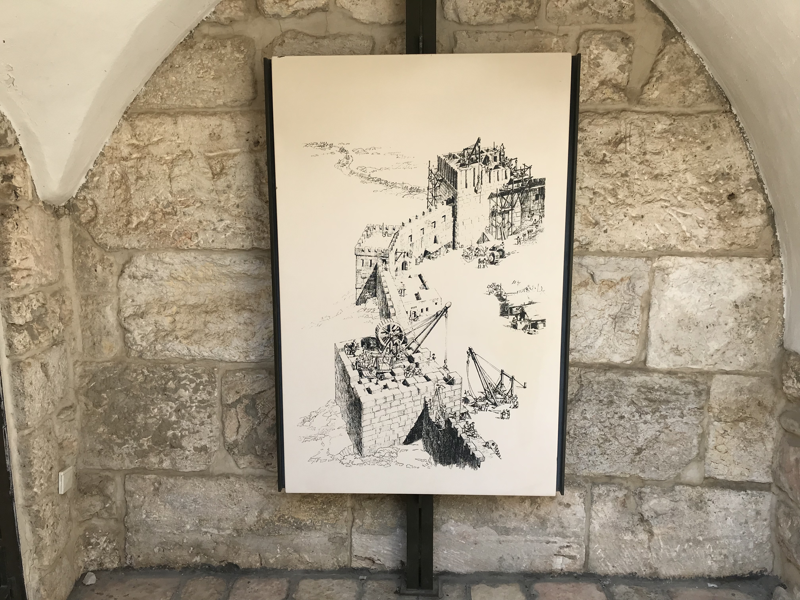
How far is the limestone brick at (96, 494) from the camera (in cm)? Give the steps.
Edge pixels: (83, 472), (83, 520)
Real size ≈ 19.8 cm
Apparent size = 520 − 472 = 48 px
Focal length ≈ 650 px
Distance from the camera = focal length × real size ÷ apparent size = 650 × 19.8 ÷ 48 = 268.1 cm
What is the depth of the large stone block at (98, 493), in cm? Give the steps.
Edge pixels: (84, 472), (84, 520)
Real size ≈ 19.7 cm
Apparent size = 520 − 472 = 48 px
Distance from the camera = focal length × real size ÷ apparent size = 650 × 19.7 ÷ 48 = 266.8 cm
